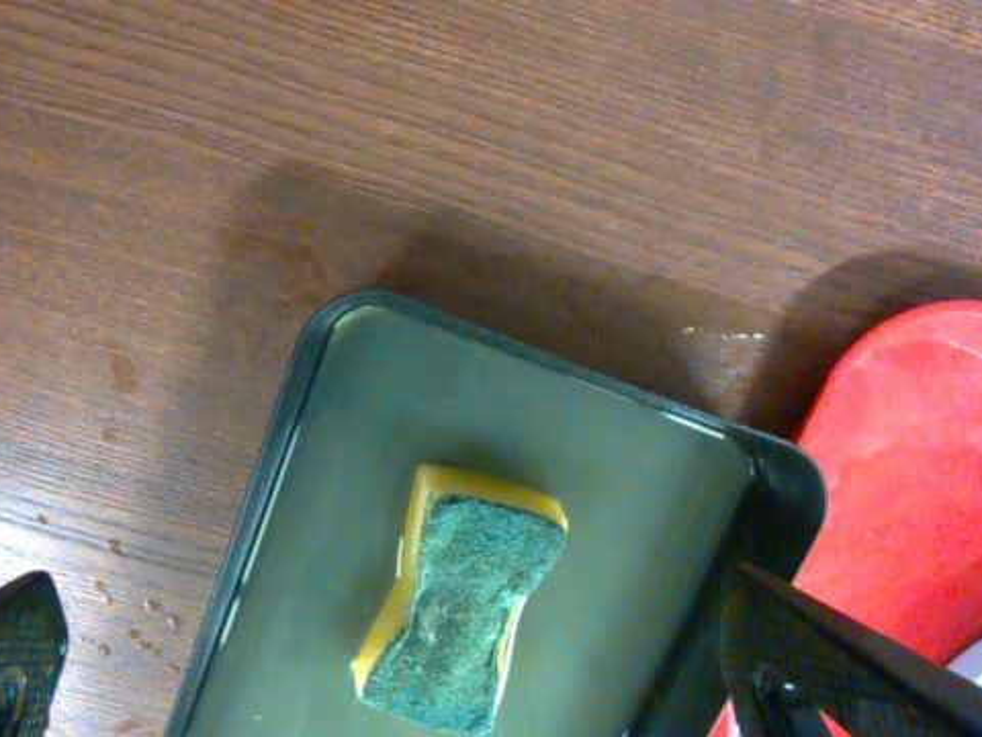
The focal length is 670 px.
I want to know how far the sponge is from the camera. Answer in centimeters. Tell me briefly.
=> Roughly 23.4 centimeters.
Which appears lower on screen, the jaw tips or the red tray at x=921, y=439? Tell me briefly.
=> The jaw tips are lower in the shot.
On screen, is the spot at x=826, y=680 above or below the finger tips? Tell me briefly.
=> In the picture, the spot at x=826, y=680 is below the finger tips.
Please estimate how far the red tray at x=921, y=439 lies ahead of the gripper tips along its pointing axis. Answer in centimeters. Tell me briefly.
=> 15.2 centimeters along the approach axis.
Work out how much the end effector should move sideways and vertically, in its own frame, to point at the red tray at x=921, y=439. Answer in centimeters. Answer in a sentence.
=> Go 20.9 centimeters to the right and 6.7 centimeters down.
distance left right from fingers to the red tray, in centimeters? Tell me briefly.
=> Something like 20.9 centimeters to the right.
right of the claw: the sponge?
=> Yes
